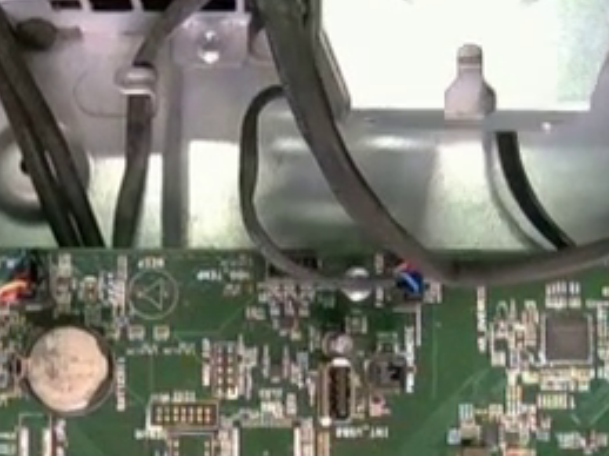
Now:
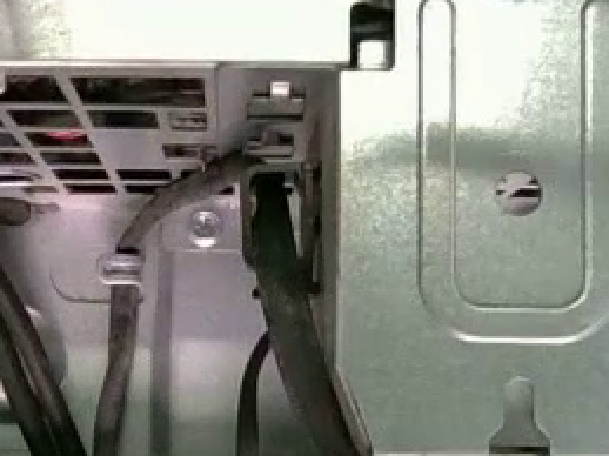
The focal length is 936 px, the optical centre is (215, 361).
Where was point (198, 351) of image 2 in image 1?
[205, 155]
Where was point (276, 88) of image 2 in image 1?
out of view
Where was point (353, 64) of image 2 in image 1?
out of view
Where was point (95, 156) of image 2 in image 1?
out of view
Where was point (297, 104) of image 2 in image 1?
out of view
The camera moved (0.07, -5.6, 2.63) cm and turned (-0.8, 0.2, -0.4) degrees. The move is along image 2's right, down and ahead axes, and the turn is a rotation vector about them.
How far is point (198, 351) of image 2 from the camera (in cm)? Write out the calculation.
Match in image 1: (205, 155)
Lens distortion: small
Corrected for the turn = (205, 155) rotated by (0.8, -0.2, 0.4) degrees = (203, 141)
Shift in y = 141 - 351 = -210 px
Pixels from centre = 141 - 361 = -220 px
Depth = (focal length * move down - pixels from centre * move ahead) / shift = (936 * (-5.6) - (-220) * 2.63) / (-210) = (-5241.6 - (-578.6)) / (-210) = -4663 / (-210) = 22.2 cm
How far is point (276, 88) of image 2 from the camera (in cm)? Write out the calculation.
Match in image 1: out of view, so can't triangulate
Estimated depth: about 13.4 cm
